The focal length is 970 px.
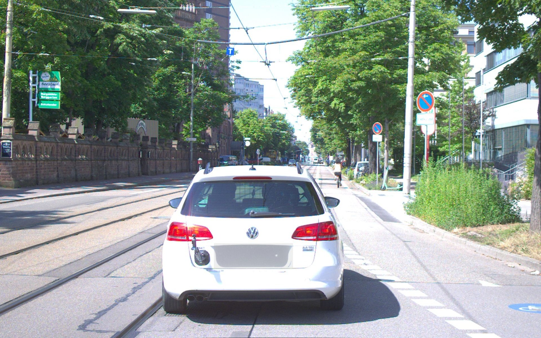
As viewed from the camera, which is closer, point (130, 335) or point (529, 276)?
point (130, 335)

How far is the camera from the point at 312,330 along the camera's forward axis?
8.56m

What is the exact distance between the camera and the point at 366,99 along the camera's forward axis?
172ft

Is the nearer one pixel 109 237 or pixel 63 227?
pixel 109 237

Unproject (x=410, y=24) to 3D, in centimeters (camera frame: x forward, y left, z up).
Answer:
(4885, -716, 709)

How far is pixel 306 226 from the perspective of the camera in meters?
8.60

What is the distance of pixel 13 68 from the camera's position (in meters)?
44.8

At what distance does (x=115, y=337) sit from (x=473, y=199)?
48.1ft

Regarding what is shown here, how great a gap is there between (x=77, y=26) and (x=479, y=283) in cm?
4253

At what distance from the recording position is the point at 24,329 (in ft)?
28.0

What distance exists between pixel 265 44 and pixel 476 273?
94.4 feet

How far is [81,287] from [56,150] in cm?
3536

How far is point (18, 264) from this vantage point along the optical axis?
1346 centimetres

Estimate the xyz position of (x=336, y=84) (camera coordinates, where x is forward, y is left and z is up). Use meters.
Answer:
(58.78, -4.12, 4.92)

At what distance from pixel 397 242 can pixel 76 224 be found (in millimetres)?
7348

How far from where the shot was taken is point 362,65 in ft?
163

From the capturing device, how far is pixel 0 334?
8.29m

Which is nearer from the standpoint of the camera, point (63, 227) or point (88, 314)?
point (88, 314)

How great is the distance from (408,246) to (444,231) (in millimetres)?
3258

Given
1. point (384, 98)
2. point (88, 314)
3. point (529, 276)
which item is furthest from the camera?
point (384, 98)

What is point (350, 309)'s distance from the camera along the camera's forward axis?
32.1 ft

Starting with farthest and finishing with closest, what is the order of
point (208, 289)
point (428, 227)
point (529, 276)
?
1. point (428, 227)
2. point (529, 276)
3. point (208, 289)

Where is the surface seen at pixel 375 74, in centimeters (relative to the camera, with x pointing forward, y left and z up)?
(4760, -527, 446)
